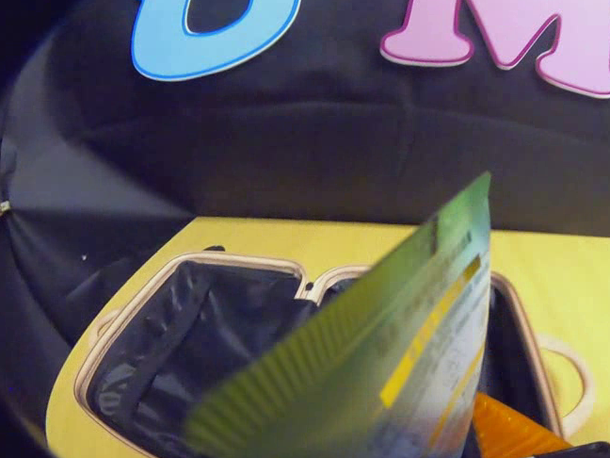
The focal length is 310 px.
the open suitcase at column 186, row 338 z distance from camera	311 millimeters
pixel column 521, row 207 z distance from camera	433 millimeters
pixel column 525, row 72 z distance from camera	275 millimeters
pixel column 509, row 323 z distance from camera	240 millimeters
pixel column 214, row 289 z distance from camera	379 millimeters
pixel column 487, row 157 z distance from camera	392 millimeters
